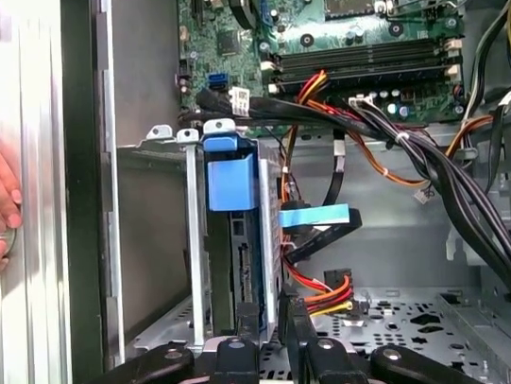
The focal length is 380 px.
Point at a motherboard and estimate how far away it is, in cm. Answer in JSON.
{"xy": [275, 13], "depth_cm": 32.7}
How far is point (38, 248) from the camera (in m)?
0.401
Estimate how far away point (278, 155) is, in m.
0.278
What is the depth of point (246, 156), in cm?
20.9
